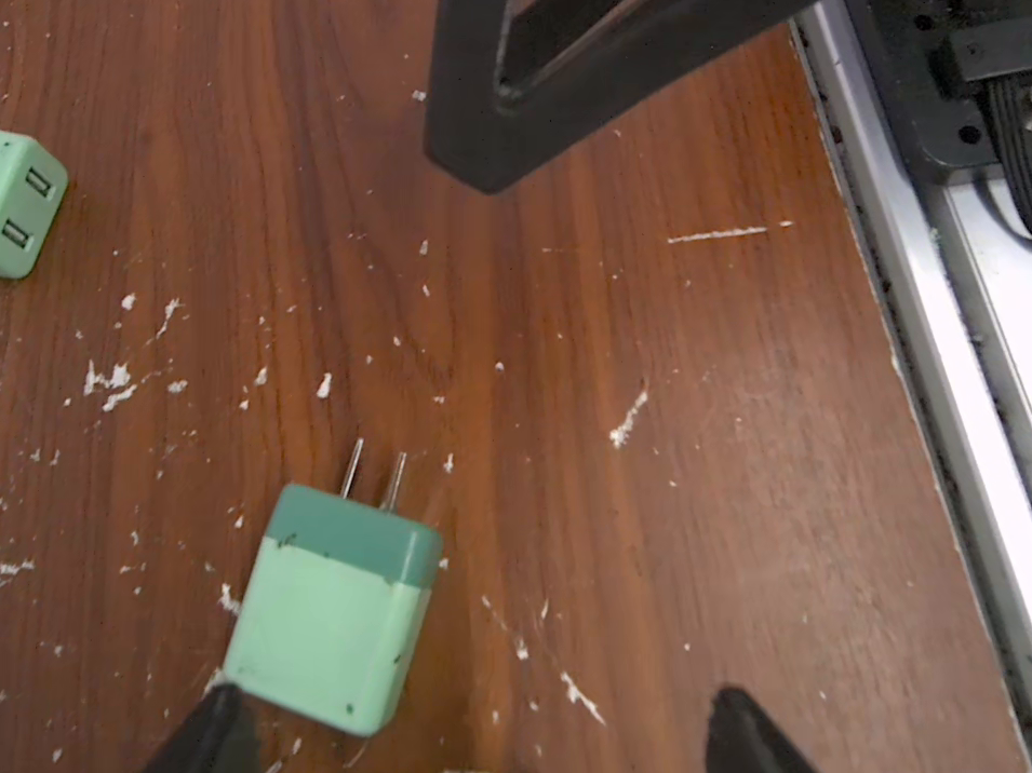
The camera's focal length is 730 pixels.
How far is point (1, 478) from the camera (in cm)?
21.7
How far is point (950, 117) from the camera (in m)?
0.22
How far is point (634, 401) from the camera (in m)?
0.21
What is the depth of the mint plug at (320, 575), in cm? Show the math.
Actual size ≈ 4.2 cm
Opposite edges: (258, 555), (425, 609)
Size in the image = √((425 − 258)² + (609 − 555)²) = 176 px
Distance = focal length × actual size / size in the image = 730 × 4.2 / 176 = 17.4 cm
